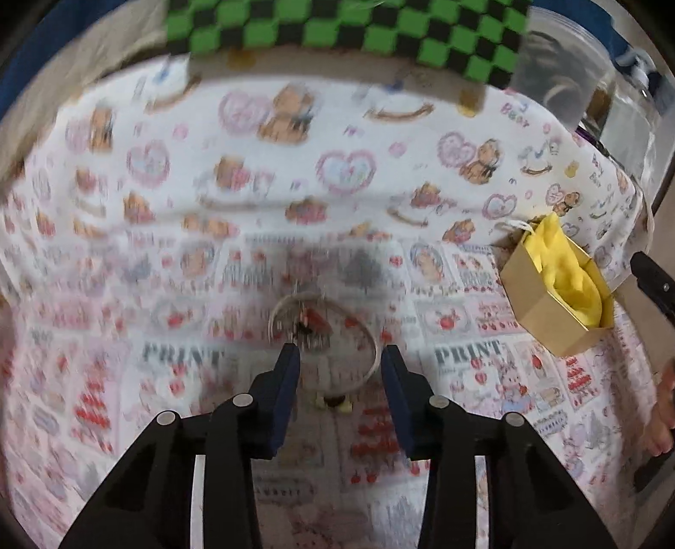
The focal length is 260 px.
which one closer to camera, the point at (347, 223) or the point at (468, 404)?
It's the point at (468, 404).
How far back from the lens is the box at (553, 314) (m)?
Its depth is about 0.143 m.
At what distance from the camera does the point at (280, 158) appear (m)?
It's about 0.144 m away.
I need to know which is nearer the camera, the point at (180, 101) or the point at (459, 112).
The point at (180, 101).
How far is the point at (238, 98) from me, looking through this camera (m)?
Somewhere near 0.112 m.
What distance is the point at (199, 112) from the camera at (m)?
0.113 m from the camera.
